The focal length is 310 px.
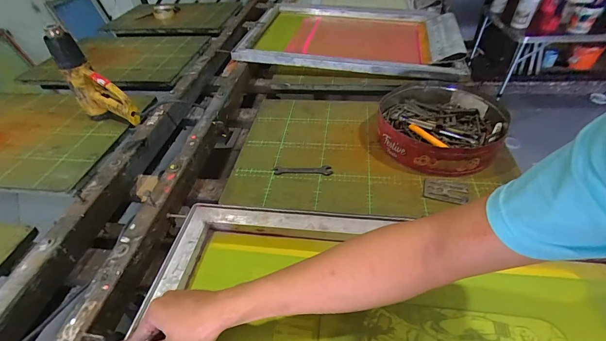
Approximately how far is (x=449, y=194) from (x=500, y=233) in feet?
1.058

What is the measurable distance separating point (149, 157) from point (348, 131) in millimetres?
476

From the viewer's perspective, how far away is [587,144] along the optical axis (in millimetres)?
242

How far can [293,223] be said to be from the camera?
53.0 cm

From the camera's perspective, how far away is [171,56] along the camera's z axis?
108.3 centimetres

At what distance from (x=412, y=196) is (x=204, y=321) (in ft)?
1.399

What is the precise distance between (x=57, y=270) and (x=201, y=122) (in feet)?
1.308

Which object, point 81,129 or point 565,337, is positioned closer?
point 565,337

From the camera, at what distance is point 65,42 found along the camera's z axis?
720 millimetres

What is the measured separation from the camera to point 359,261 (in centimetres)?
34.9

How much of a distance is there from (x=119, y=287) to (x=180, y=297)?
0.156 meters

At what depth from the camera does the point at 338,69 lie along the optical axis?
940 millimetres

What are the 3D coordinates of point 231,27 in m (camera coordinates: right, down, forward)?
(-0.263, -0.528, 1.137)

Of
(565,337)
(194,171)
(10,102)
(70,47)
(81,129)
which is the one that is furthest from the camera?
(10,102)

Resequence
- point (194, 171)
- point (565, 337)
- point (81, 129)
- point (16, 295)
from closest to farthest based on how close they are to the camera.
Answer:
point (565, 337), point (16, 295), point (194, 171), point (81, 129)

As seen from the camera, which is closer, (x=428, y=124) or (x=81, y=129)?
(x=428, y=124)

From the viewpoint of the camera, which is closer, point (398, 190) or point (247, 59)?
point (398, 190)

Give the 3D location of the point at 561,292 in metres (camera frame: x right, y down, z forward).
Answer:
(0.364, 0.171, 0.433)

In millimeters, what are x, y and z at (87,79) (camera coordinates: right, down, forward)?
(-535, -225, 763)

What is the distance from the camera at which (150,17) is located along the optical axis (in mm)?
1323

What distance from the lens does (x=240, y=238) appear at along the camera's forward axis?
1.782 ft

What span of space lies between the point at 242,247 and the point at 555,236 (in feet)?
1.400

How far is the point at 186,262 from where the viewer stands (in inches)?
19.13
